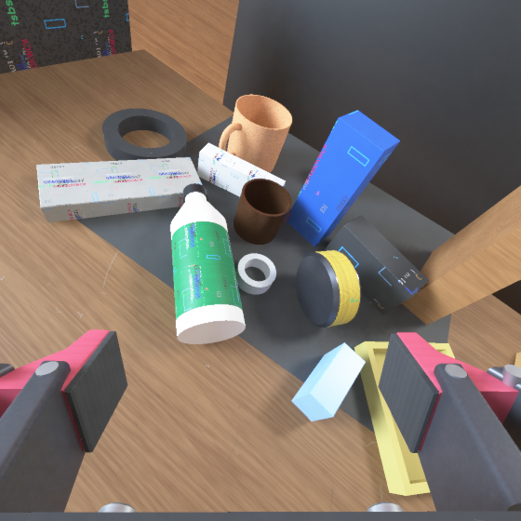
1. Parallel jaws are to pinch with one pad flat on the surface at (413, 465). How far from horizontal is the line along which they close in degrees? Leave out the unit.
90
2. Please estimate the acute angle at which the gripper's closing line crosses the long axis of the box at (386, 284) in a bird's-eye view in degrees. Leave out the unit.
51
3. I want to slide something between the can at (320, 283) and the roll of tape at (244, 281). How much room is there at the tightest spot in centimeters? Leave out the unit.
2.5
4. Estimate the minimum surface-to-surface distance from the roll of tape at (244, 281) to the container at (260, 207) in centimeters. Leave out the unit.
2.8
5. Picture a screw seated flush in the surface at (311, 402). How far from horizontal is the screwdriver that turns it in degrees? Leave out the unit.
1
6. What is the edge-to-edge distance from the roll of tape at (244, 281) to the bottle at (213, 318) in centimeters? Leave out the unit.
1.1
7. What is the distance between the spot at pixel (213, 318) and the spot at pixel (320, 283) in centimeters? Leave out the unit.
12.2
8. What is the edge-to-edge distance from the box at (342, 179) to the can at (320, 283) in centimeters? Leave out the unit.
4.9
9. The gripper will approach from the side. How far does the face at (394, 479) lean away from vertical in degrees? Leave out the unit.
0
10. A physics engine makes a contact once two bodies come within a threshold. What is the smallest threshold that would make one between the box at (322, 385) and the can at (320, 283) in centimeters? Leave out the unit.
2.1
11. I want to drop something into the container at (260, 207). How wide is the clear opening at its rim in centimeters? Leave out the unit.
6.0
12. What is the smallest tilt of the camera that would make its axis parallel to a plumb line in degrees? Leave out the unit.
37
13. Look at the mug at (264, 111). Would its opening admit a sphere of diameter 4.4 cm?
yes
